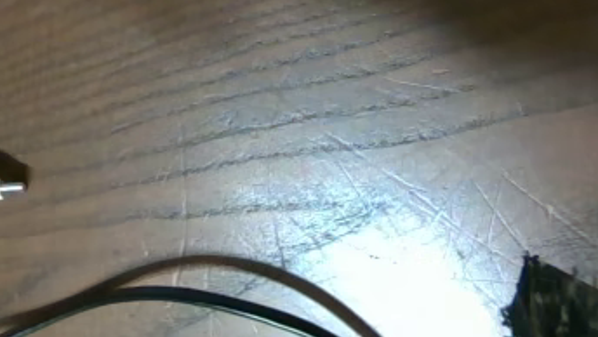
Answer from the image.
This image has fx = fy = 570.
(1) Roughly how far is point x=233, y=252 from point x=298, y=188 in the actual scene? (Unit: metres) Return JSON.
Solution: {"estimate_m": 0.029}
(2) With point x=461, y=46 as zero, what's the depth of point x=197, y=205? (Unit: metres) Return JSON.
Solution: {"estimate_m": 0.025}
(3) What's the camera's distance to point x=298, y=188? (Unit: metres) Return JSON.
Solution: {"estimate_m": 0.157}
